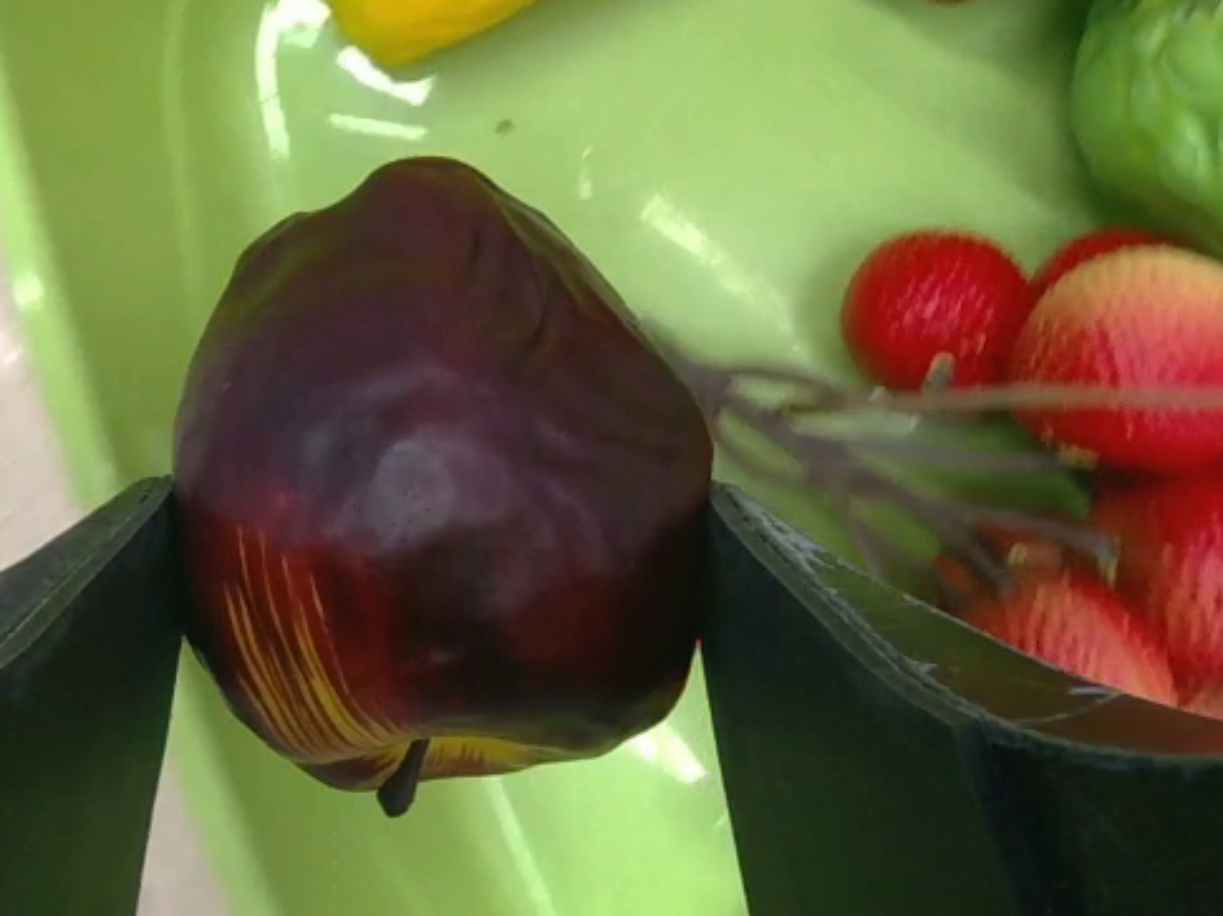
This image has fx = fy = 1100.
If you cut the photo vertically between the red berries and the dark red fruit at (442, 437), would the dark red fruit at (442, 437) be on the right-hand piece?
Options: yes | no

no

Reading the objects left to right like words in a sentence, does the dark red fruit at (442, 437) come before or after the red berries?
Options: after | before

before

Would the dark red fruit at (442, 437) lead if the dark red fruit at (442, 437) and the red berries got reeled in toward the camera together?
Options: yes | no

yes

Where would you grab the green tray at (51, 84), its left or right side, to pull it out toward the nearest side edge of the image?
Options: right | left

left

